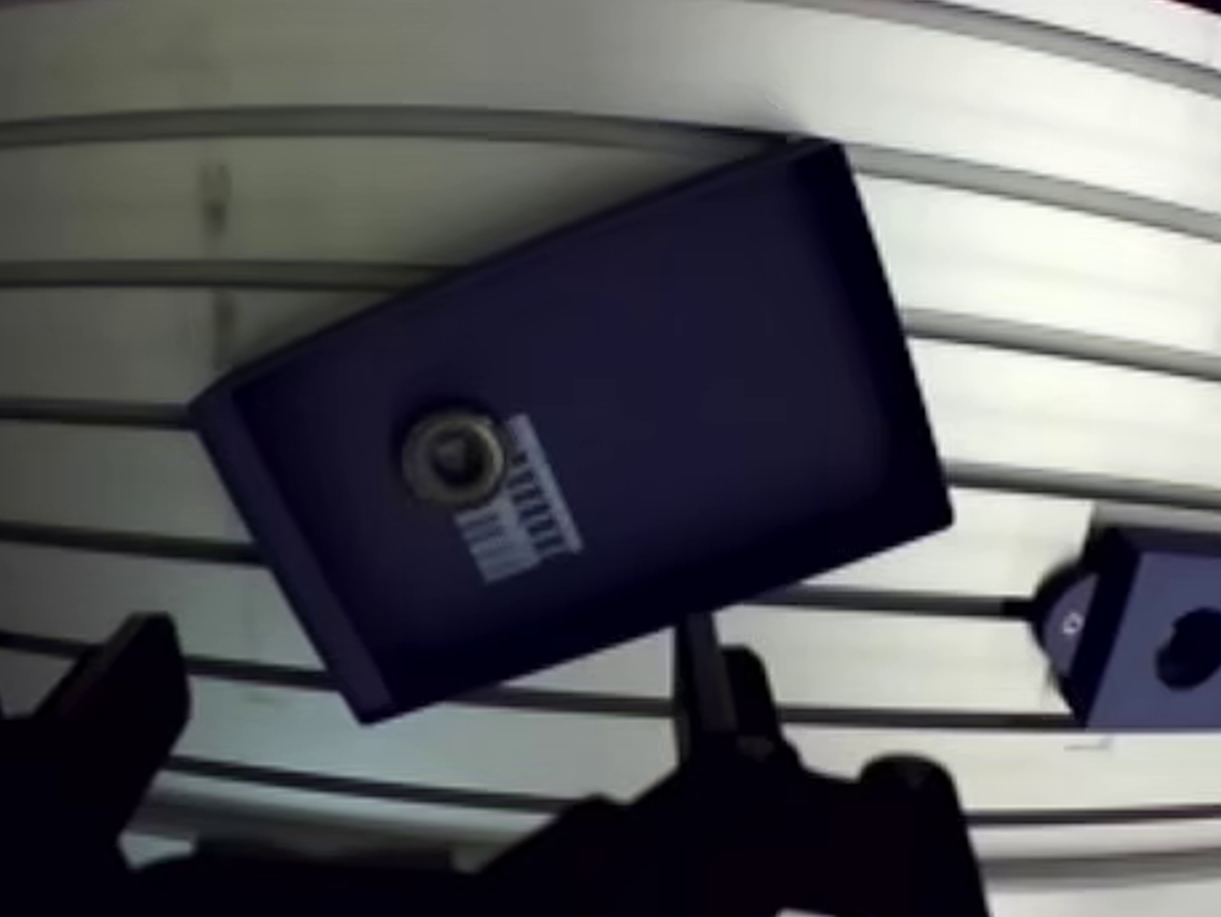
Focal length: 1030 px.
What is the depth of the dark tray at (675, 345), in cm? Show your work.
Actual size ≈ 20.8 cm
Edge pixels: (262, 552), (897, 324)
Size in the image = √((897 - 262)² + (552 - 324)²) = 675 px
Distance = focal length · actual size / size in the image = 1030 · 20.8 / 675 = 31.7 cm
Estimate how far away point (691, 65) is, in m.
0.28
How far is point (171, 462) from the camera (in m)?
0.34
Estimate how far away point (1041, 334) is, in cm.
32.0
